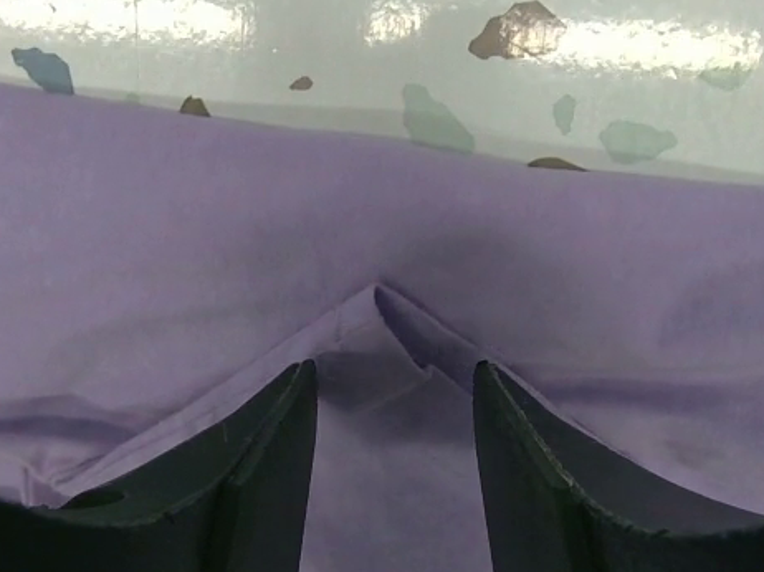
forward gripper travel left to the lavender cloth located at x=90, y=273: 3.0 cm.
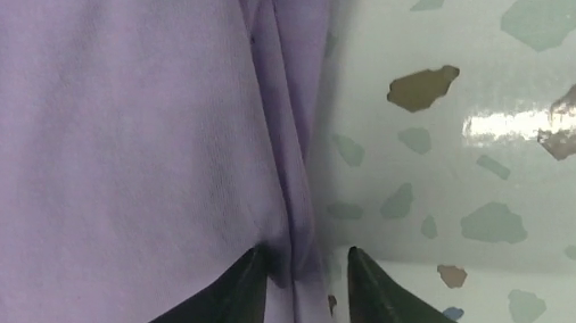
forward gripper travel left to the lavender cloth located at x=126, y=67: 2.1 cm.
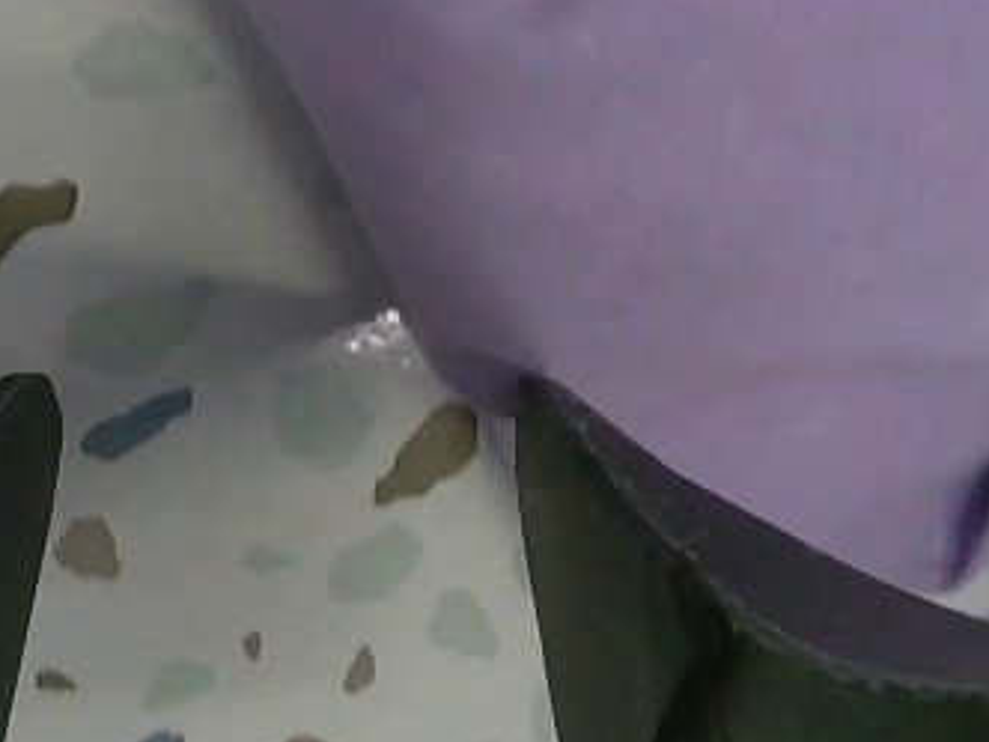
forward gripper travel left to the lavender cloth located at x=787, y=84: 2.9 cm.
